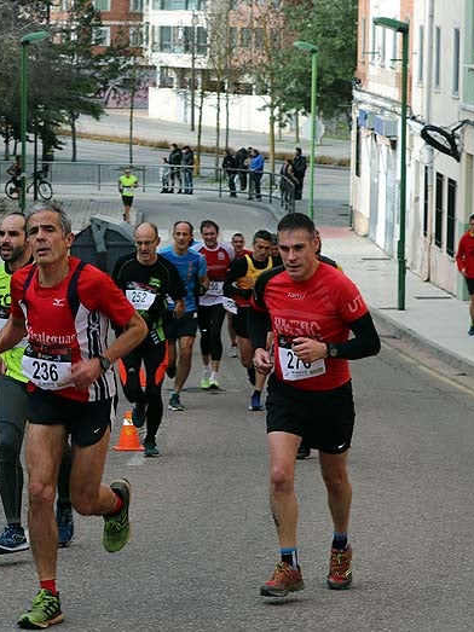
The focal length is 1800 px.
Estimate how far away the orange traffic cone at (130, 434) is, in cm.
1473.4
